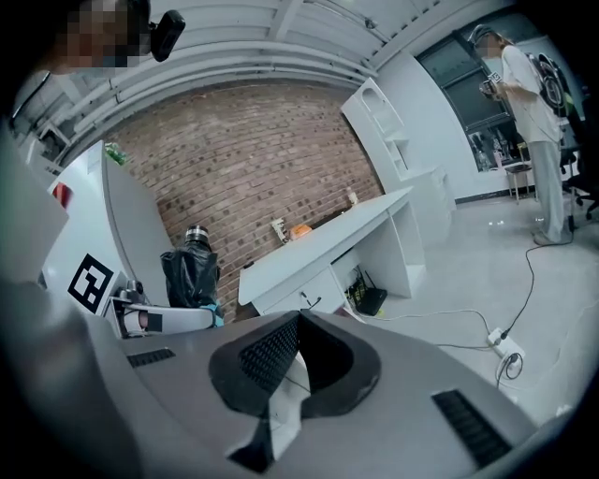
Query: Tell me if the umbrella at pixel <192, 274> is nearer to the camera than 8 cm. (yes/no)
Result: No.
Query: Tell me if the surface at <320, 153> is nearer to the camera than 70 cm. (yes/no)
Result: No.
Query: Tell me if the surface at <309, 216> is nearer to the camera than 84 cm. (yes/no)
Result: No.
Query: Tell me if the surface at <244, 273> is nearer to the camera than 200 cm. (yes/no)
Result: Yes.
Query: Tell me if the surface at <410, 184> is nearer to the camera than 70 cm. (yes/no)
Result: No.
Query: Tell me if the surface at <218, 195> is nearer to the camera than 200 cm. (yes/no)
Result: Yes.
